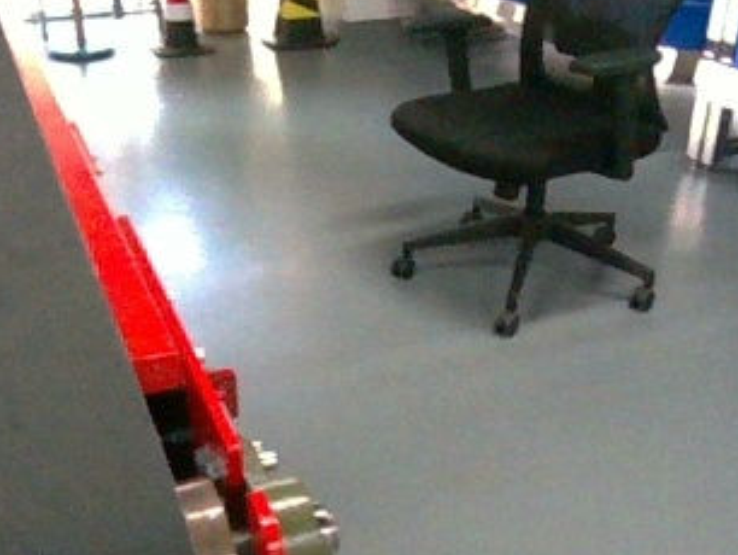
From the camera's point of view, which is nearer: the spot at pixel (59, 483) or the spot at pixel (647, 283)? The spot at pixel (59, 483).
i need the depth for the spot at pixel (3, 254)
Report lengths in mm. 698 mm.
how far away is the spot at pixel (20, 264) from the camera in this shot
Report lengths in mm. 680 mm.
Which is the far one, the spot at pixel (129, 495) or the spot at pixel (109, 363)? The spot at pixel (109, 363).
Work out how far the spot at pixel (49, 355) is from the camera's viewpoint. Report lengths in mm. 565 mm.
